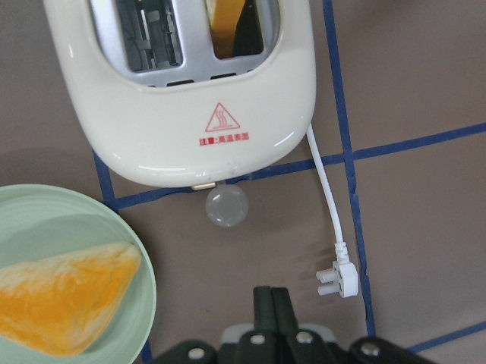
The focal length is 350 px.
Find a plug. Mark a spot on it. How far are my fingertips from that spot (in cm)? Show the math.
Where the fingertips would meet: at (271, 311), depth ≈ 16.0 cm
Plug: at (339, 278), depth ≈ 35.6 cm
Ahead = object depth − fingertip depth = 35.6 − 16.0 = 19.6 cm
Right of the fingertips ≈ 8.3 cm
Down from the fingertips ≈ 4.1 cm
Distance = √(ahead² + right² + down²) = √(19.6² + 8.3² + 4.1²) = 21.7 cm
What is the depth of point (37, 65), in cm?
29.8
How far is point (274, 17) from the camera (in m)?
0.178
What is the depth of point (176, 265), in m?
0.339
